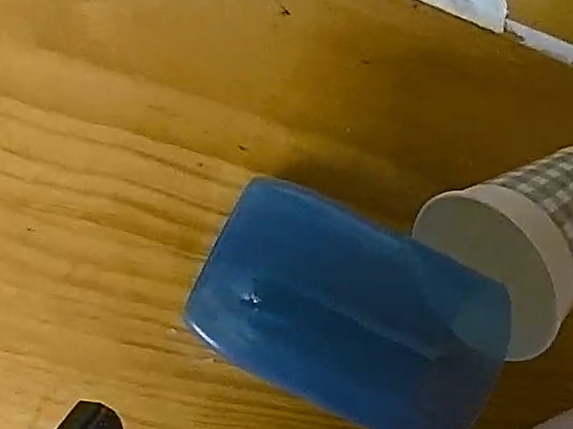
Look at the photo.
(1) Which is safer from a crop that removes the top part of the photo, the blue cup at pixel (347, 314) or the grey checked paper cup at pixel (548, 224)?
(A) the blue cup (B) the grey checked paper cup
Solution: (A)
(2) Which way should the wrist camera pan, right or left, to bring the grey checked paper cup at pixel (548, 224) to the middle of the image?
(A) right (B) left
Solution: (A)
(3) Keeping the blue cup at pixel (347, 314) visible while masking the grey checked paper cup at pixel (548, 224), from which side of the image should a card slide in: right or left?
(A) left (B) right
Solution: (B)
